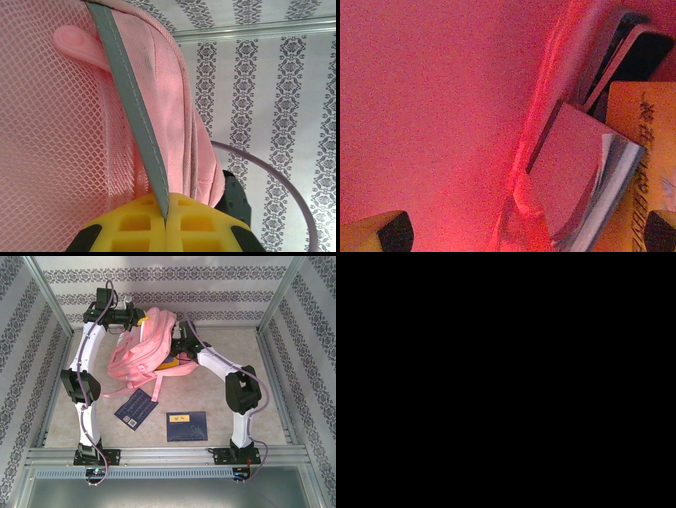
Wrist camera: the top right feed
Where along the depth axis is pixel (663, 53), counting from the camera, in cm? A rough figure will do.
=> 14 centimetres.
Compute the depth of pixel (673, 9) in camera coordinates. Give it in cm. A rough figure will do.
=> 14 centimetres.
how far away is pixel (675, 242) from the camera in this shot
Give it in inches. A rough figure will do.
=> 3 inches.
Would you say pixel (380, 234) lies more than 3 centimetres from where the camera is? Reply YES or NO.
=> YES.
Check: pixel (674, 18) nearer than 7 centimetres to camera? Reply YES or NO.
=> NO.
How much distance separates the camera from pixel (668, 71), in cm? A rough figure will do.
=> 14 centimetres.
